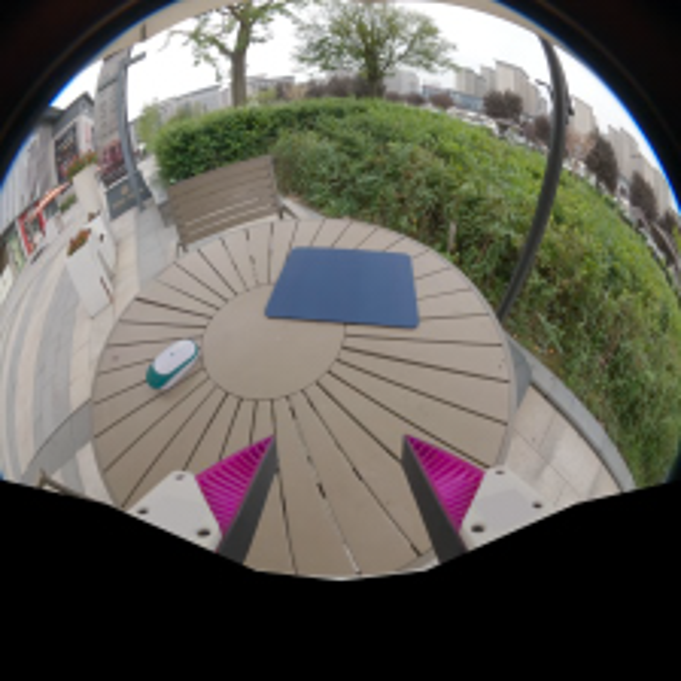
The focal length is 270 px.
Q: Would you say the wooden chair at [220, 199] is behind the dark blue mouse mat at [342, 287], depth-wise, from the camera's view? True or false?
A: True.
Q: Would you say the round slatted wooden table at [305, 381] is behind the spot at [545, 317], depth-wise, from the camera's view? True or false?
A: False.
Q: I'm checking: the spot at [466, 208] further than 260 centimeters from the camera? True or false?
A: False.
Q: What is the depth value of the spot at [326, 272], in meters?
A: 0.50 meters from the camera.
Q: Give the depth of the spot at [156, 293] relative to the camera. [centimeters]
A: The depth is 49 centimeters.
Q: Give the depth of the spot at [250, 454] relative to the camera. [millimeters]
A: It's about 119 millimeters away.
